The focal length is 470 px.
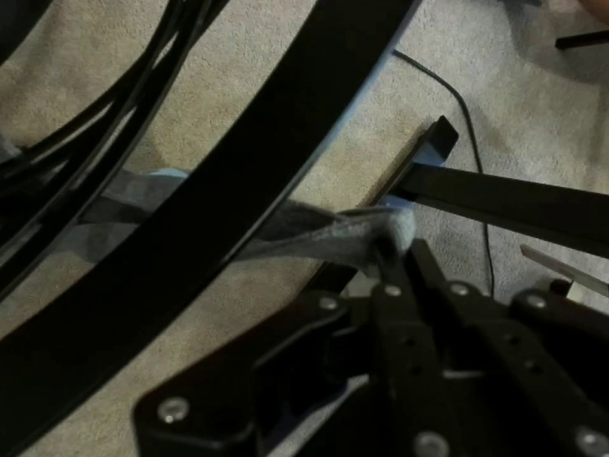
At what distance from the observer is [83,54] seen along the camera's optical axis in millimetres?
848

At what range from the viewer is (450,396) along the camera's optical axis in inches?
3.13

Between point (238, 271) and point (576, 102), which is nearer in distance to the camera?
point (238, 271)

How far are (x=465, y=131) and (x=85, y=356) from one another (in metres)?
1.231

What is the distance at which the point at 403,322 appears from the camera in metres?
0.105

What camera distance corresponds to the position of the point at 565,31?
4.189ft

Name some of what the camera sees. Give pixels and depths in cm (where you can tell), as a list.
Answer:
- grey strap (321, 238)
- top rail (213, 202): 14.6 cm

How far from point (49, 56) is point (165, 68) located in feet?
2.369

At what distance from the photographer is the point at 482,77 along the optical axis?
47.36 inches

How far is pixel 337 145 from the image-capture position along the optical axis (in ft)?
3.567

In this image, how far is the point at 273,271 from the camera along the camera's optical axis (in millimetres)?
1098

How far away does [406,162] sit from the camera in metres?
1.099

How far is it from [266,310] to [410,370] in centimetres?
104.6

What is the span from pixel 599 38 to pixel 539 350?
4.707 ft

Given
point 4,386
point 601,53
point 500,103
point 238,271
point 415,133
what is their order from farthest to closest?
point 601,53 > point 500,103 > point 415,133 > point 238,271 > point 4,386

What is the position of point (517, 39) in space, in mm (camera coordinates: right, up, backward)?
(564, 501, -1219)

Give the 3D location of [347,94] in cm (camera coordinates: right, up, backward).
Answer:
(1.3, 4.1, -14.3)

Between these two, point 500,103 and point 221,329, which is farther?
point 500,103
